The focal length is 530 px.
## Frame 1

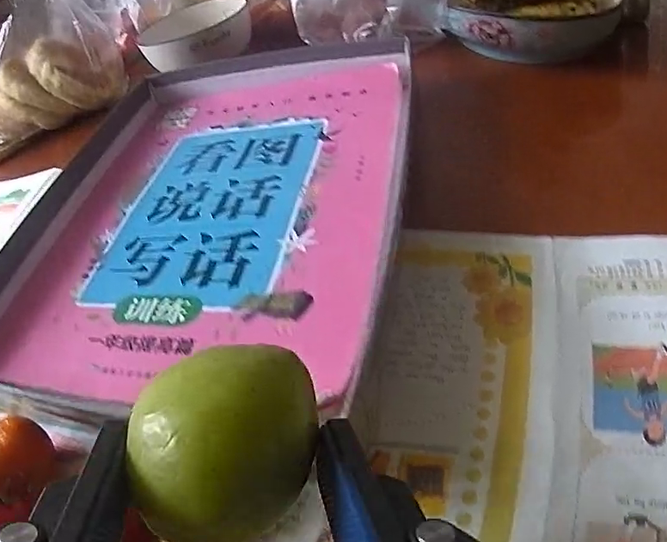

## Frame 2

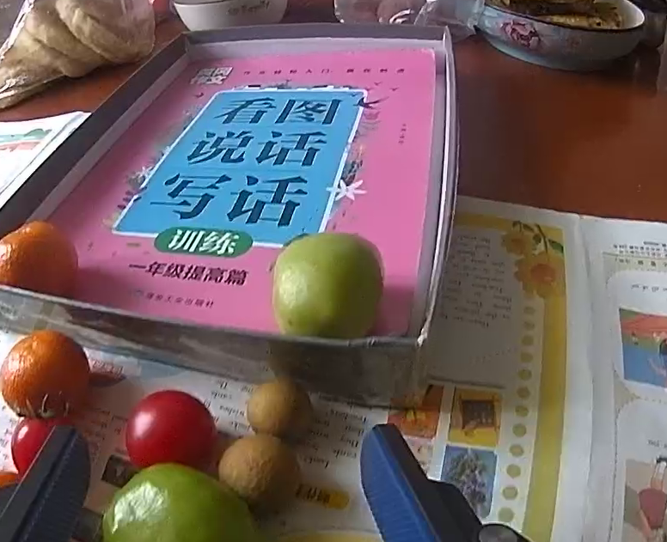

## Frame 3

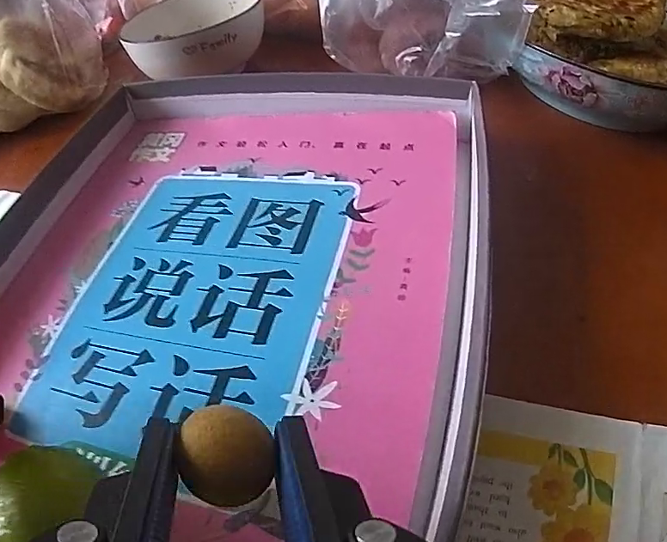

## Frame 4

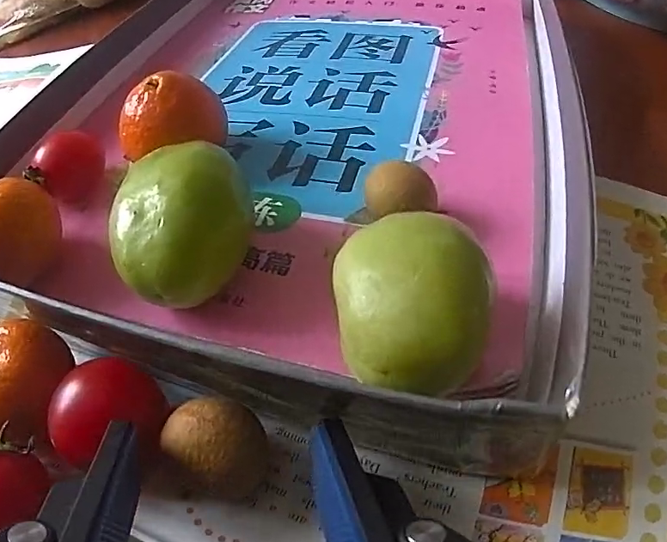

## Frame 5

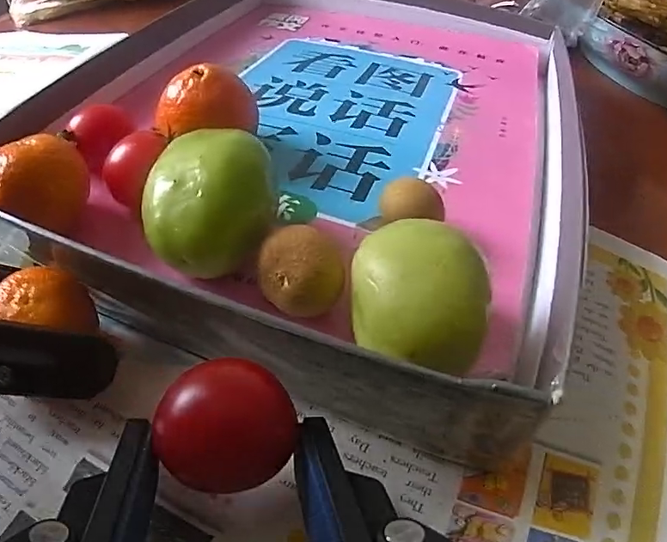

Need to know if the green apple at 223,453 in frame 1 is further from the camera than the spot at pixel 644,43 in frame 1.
no
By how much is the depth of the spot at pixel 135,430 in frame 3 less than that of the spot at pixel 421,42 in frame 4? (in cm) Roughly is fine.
9 cm
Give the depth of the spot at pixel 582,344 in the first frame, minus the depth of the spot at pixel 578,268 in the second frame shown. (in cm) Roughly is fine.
-3 cm
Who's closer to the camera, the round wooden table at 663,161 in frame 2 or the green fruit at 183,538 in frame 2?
the green fruit
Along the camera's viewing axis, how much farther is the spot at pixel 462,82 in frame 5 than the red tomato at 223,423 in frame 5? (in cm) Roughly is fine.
19 cm
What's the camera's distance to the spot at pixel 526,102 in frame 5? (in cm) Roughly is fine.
28 cm
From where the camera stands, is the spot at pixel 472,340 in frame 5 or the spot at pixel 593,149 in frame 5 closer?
the spot at pixel 472,340 in frame 5
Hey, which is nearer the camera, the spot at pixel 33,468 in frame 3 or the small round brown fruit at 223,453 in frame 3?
the small round brown fruit at 223,453 in frame 3
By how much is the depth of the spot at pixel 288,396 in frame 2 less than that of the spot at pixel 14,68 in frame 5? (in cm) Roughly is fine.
15 cm
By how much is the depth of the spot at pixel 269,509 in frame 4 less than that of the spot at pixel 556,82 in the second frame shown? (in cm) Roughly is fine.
26 cm
